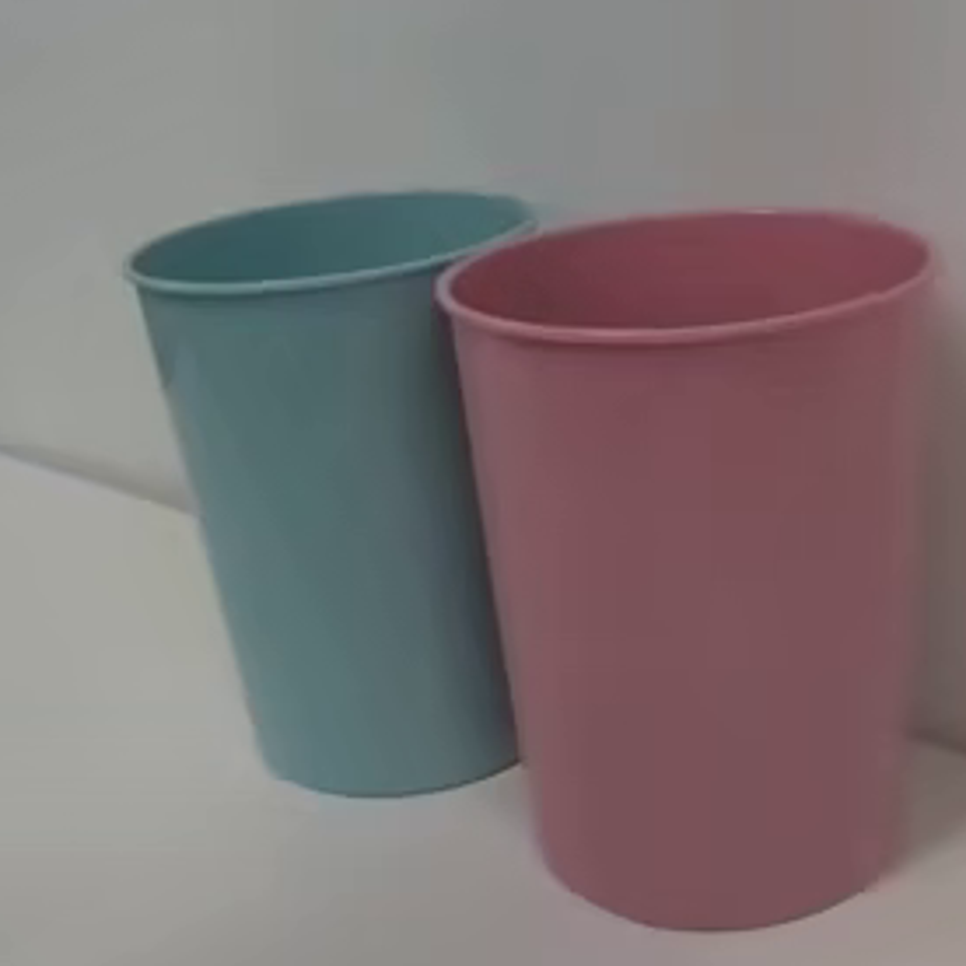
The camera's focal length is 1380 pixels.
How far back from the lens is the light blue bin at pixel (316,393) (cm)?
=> 49.3 cm
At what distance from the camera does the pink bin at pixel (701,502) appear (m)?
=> 0.409 m
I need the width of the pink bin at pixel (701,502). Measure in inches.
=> 5.6 in
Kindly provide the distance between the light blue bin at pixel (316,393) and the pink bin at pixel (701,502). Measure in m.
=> 0.163 m
